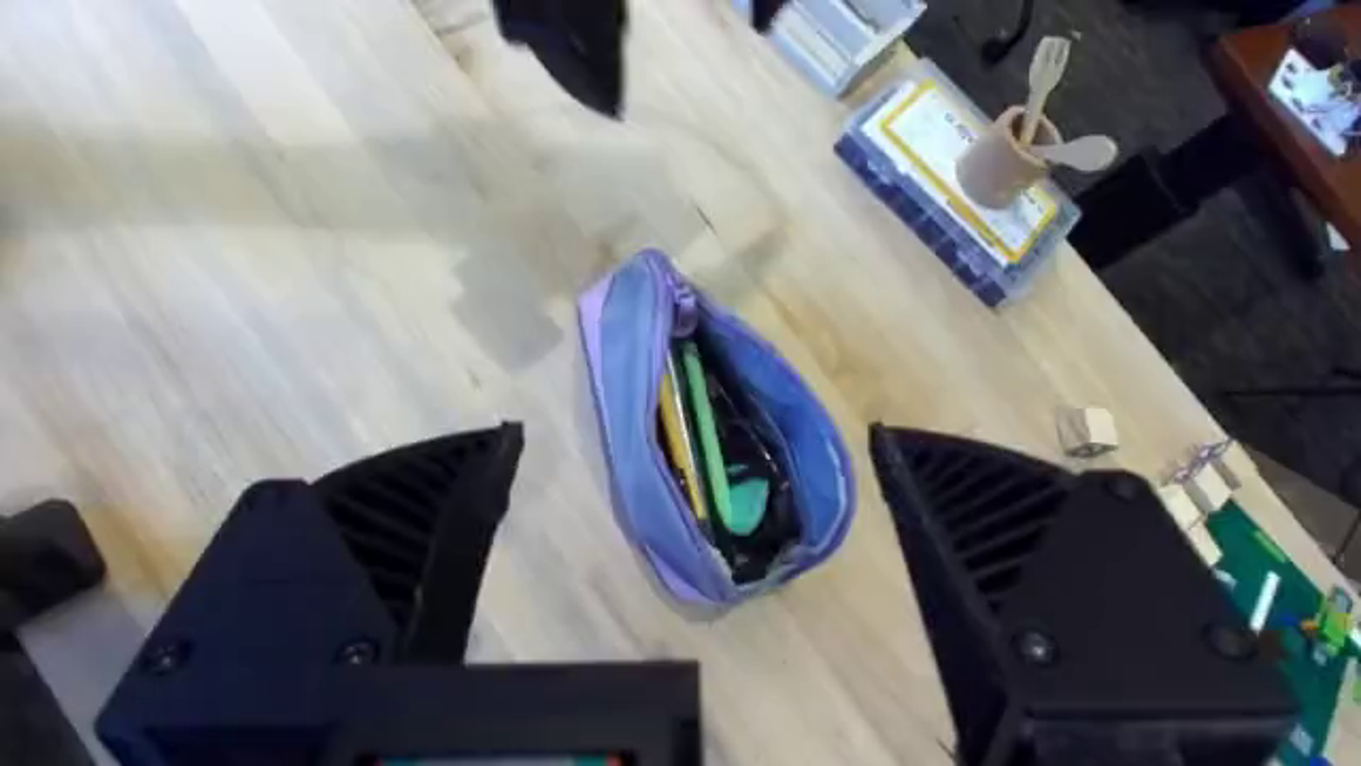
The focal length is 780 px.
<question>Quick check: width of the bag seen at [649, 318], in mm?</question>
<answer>~123mm</answer>
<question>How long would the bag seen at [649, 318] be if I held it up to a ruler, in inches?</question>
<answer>~8.5in</answer>
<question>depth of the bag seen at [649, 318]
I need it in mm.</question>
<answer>~422mm</answer>
